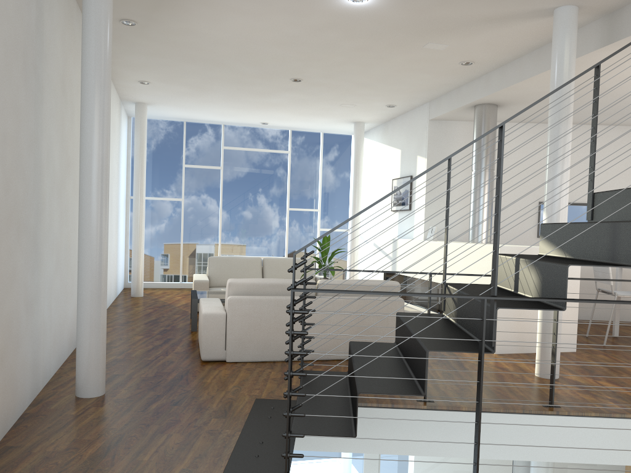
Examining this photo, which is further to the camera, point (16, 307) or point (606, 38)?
point (606, 38)

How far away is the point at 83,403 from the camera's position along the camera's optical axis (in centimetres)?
278

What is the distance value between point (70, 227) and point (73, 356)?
879 mm

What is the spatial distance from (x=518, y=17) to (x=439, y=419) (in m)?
2.70

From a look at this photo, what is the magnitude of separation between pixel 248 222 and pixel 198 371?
488 cm

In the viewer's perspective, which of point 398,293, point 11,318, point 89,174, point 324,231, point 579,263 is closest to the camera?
point 398,293

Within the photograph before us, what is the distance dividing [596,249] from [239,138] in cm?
648

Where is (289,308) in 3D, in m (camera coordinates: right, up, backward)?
(-0.09, -0.21, -1.96)

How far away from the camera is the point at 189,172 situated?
7924 millimetres

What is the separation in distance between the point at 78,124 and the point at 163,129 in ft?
13.3

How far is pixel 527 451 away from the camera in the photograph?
2.92 metres

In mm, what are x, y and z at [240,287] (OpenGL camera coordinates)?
(-515, -251, -3758)

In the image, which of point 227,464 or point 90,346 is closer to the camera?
point 227,464

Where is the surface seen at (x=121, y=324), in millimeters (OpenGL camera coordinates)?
(-1755, -669, -4931)

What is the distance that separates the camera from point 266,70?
5.15 m

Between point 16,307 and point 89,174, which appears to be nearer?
point 16,307

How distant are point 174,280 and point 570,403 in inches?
237

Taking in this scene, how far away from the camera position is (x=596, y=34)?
3.69 meters

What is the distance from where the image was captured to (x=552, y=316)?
3.55m

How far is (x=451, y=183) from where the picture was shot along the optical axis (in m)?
6.19

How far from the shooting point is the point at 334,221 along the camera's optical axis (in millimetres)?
8514

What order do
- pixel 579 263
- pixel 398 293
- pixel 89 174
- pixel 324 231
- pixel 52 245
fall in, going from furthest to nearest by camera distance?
1. pixel 324 231
2. pixel 52 245
3. pixel 89 174
4. pixel 579 263
5. pixel 398 293

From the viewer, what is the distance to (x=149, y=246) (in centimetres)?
783
